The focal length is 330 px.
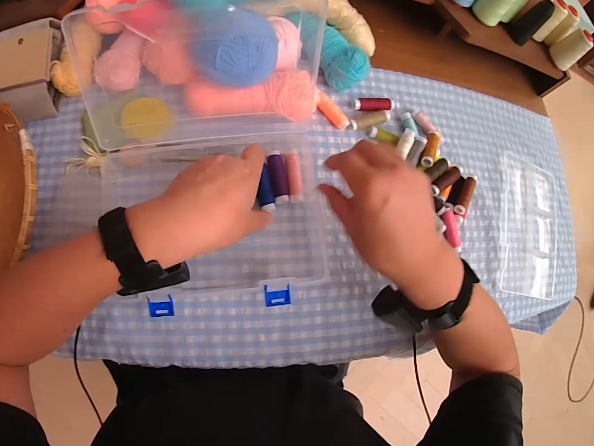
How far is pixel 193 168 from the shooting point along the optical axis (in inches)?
11.35

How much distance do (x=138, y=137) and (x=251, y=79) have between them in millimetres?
157

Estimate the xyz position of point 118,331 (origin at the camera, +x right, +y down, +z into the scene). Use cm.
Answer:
(-19.5, 12.3, 31.7)

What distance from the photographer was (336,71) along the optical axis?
1.266ft

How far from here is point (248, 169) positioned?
303 millimetres

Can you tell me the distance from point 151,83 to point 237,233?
25.4 cm

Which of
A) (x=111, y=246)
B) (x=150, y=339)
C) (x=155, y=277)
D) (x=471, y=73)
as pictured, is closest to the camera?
(x=111, y=246)

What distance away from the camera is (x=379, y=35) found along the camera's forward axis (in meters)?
0.464

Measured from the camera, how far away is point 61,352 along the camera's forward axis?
30.7cm

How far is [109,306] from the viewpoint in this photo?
12.51 inches

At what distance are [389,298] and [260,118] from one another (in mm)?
259

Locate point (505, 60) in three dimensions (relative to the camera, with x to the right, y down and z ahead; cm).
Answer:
(42.4, -30.9, 50.1)

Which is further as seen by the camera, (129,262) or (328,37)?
(328,37)

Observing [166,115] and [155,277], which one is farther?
[166,115]

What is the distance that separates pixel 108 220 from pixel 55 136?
22.5 centimetres

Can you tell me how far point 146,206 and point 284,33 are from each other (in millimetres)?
264

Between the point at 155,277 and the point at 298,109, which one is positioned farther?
the point at 298,109

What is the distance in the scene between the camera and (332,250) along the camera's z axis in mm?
388

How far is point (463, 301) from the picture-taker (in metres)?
0.276

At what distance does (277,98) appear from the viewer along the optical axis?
0.359 metres

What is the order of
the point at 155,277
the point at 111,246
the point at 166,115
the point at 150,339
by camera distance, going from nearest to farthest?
the point at 111,246 < the point at 155,277 < the point at 150,339 < the point at 166,115

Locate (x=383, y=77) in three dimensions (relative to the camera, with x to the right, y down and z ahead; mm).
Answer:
(132, -210, 445)

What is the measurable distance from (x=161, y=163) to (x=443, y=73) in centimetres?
46.1
